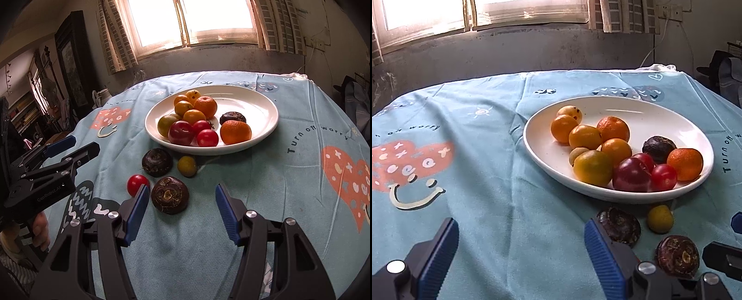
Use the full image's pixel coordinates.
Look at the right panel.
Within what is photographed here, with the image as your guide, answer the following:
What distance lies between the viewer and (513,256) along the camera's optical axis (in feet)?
0.598

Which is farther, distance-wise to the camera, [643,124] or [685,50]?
[685,50]

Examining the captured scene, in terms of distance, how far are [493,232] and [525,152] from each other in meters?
0.133

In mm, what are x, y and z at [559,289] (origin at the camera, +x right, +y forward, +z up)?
(5, 159, -106)

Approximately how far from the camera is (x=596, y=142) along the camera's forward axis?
0.921ft

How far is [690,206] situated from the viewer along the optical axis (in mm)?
222

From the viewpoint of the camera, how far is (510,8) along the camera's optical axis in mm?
937

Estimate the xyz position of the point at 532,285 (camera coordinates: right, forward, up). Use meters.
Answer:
(-0.016, 0.161, -0.105)

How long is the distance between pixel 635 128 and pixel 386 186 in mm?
371

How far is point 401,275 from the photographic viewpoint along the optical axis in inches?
2.23

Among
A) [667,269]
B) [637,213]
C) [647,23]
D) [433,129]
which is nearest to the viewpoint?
[667,269]

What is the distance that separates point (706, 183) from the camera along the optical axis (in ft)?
0.822

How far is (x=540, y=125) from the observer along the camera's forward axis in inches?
13.39

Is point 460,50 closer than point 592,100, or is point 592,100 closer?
point 592,100

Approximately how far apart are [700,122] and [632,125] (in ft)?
0.462

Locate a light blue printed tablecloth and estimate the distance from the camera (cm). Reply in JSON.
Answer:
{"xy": [505, 193], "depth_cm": 24.3}

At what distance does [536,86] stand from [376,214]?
464 millimetres

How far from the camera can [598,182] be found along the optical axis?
0.231 metres
